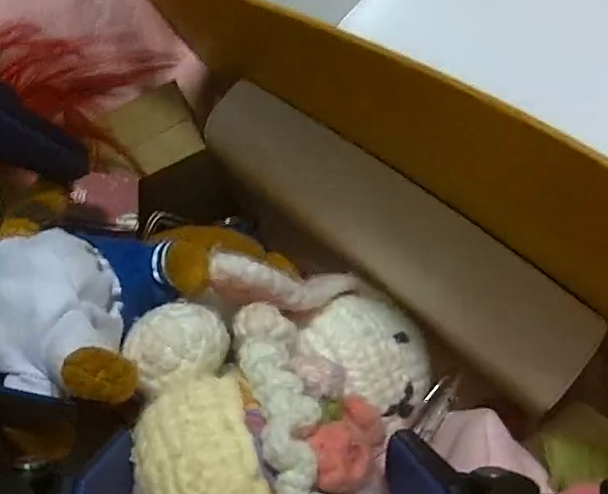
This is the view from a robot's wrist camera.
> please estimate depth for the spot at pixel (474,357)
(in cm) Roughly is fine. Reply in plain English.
Roughly 16 cm.
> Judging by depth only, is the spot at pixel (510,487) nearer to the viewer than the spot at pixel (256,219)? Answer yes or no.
Yes.
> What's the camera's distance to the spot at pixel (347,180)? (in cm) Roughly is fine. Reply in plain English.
Roughly 19 cm.
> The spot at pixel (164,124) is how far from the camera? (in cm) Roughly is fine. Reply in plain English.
That's 23 cm.
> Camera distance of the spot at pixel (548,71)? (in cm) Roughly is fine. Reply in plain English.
I'd estimate 23 cm.
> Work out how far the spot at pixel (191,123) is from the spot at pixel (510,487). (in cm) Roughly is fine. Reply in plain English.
I get 18 cm.
